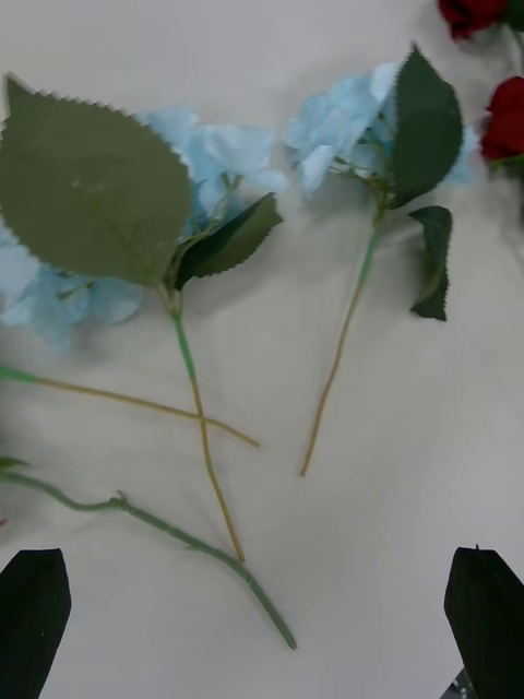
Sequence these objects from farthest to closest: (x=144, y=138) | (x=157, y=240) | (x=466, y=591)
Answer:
(x=157, y=240) > (x=144, y=138) > (x=466, y=591)

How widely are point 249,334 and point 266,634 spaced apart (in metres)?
0.21

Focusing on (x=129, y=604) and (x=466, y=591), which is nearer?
(x=466, y=591)

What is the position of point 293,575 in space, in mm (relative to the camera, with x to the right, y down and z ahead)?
(24, 163, 307)

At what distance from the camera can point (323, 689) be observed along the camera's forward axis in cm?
30.5

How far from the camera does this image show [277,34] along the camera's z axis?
350 mm

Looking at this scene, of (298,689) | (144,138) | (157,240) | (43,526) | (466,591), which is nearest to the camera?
(466,591)

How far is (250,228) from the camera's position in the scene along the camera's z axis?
307mm

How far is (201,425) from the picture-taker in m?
0.30

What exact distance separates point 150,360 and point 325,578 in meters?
0.20

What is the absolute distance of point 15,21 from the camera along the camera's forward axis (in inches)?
11.36

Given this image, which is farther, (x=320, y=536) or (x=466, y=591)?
(x=320, y=536)

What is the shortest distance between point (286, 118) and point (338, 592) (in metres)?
0.37

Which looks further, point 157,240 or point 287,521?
point 287,521

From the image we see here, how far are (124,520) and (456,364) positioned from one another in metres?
0.29

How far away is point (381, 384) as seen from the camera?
344 millimetres

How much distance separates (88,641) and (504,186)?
0.51m

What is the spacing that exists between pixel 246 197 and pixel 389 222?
126 millimetres

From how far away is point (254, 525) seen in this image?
302 mm

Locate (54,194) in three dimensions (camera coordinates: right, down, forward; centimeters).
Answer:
(-8.7, -6.5, 17.9)

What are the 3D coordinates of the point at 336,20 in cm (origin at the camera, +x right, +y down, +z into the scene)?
(6.7, -28.8, 37.0)

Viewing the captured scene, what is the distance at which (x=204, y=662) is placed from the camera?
0.929ft

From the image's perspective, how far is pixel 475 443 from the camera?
0.37 m
